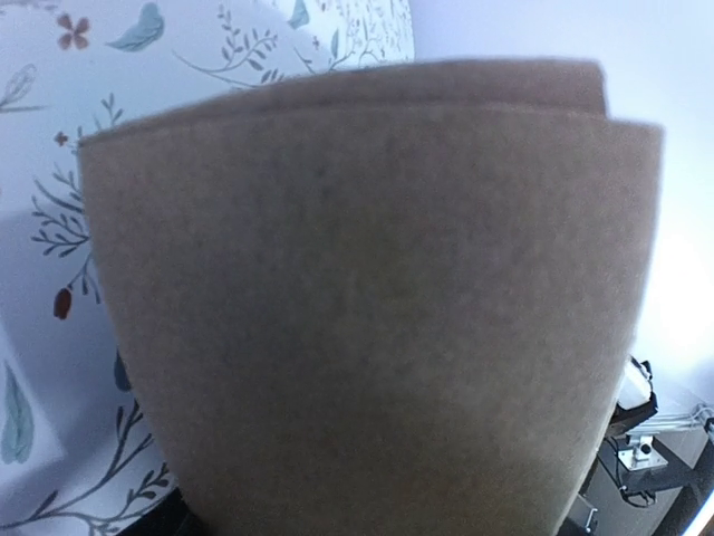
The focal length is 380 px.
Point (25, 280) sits 7.0 centimeters from the camera.
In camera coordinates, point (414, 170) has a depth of 4.2 centimeters.
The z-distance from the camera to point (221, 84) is 14.1 centimeters.
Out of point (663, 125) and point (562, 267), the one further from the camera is point (663, 125).
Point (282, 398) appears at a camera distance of 5.2 centimeters.
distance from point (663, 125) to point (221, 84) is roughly 75.6 centimeters
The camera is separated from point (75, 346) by 8.4 centimeters.
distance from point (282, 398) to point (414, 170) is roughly 3.6 centimeters
